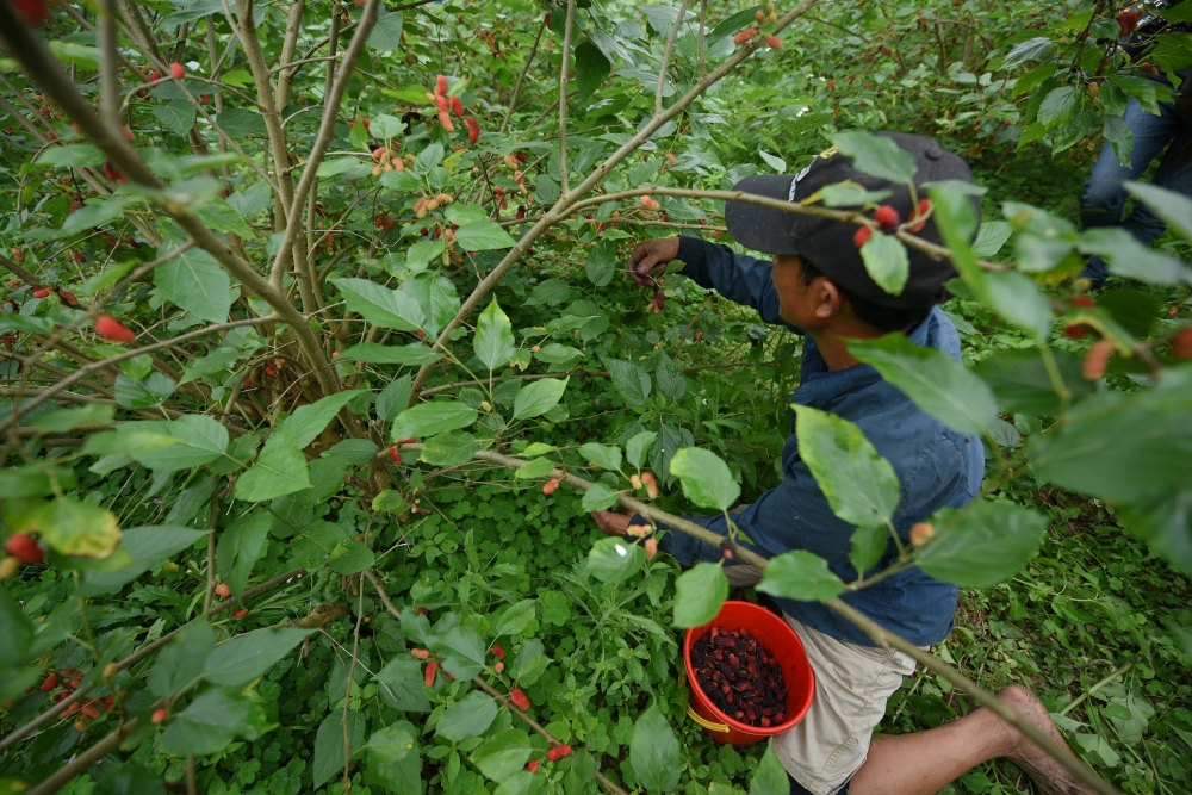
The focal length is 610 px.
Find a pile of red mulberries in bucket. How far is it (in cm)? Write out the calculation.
Pixel: (739, 677)
Endpoints: (703, 637), (781, 721)
Apparent span = sqrt((781 - 703)^2 + (721 - 637)^2) = 115 px
Real span ≈ 20.5 cm
Distance from the camera = focal length * real span / apparent span = 610 * 20.5 / 115 = 108.7 cm
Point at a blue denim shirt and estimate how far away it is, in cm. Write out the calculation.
Pixel: (802, 498)
Endpoints: (727, 248), (920, 645)
Apparent span = sqrt((920 - 727)^2 + (645 - 248)^2) = 441 px
Real span ≈ 64.5 cm
Distance from the camera = focal length * real span / apparent span = 610 * 64.5 / 441 = 89.2 cm
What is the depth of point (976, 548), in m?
0.459
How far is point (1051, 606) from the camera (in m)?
1.307
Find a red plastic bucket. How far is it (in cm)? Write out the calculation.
Pixel: (780, 652)
Endpoints: (734, 744), (769, 612)
Apparent span = sqrt((769 - 734)^2 + (744 - 612)^2) = 137 px
Real span ≈ 24.3 cm
Distance from the camera = focal length * real span / apparent span = 610 * 24.3 / 137 = 108.2 cm
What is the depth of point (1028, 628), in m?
1.290
